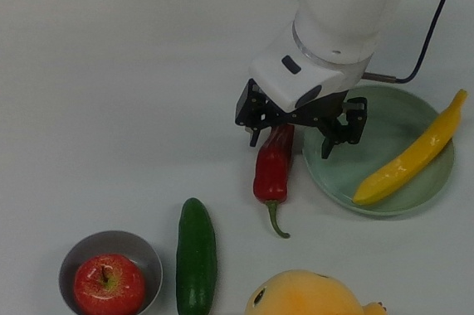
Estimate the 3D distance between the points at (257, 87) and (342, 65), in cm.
13.7
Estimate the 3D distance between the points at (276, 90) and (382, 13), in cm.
12.4
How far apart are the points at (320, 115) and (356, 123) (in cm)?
6.7
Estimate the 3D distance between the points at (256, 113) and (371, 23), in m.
0.24
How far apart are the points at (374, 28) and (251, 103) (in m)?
0.20
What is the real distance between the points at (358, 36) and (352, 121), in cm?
17.6
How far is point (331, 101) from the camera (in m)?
0.79
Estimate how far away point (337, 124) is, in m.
0.90
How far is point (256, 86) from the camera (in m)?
0.83
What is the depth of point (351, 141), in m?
0.89
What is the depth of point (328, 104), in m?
0.80
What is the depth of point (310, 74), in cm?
72.5
